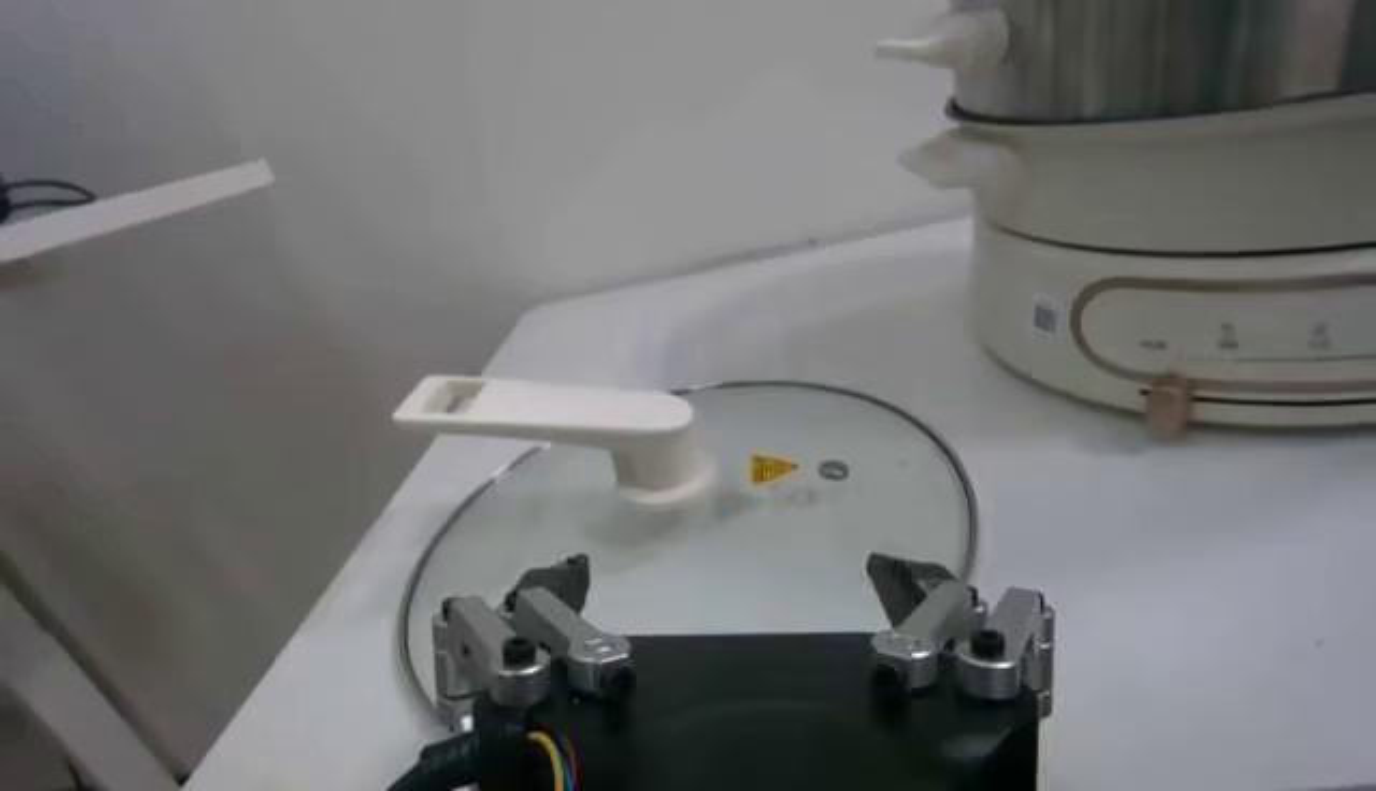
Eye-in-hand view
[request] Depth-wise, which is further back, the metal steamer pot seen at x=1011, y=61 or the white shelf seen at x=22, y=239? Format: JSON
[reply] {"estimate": "white shelf"}
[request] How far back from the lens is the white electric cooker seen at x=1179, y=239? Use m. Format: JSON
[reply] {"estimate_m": 0.298}
